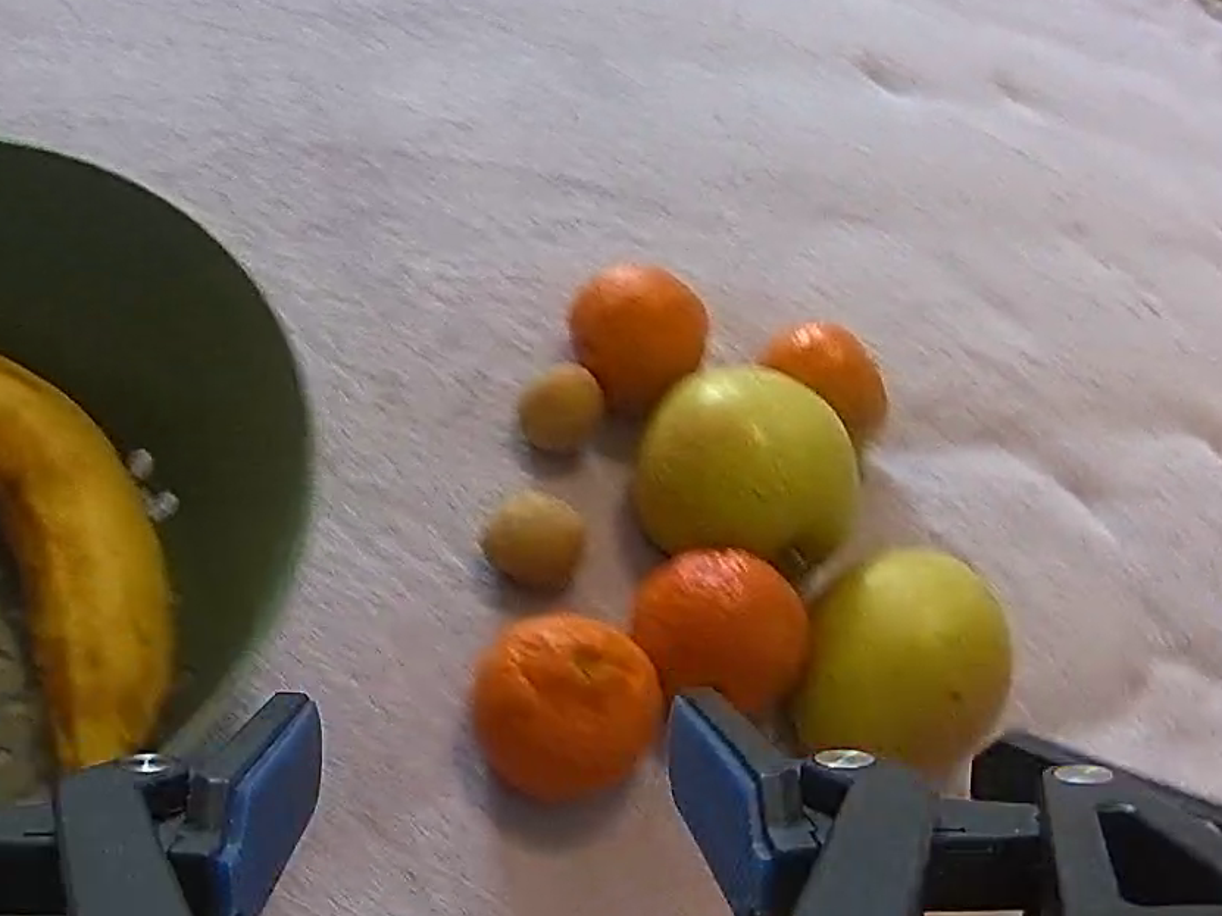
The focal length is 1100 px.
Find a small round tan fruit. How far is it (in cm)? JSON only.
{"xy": [531, 537], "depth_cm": 29.3}
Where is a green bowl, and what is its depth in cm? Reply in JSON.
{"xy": [9, 244], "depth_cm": 26.7}
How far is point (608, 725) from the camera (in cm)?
24.9
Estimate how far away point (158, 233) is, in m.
0.257
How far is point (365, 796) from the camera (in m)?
0.257
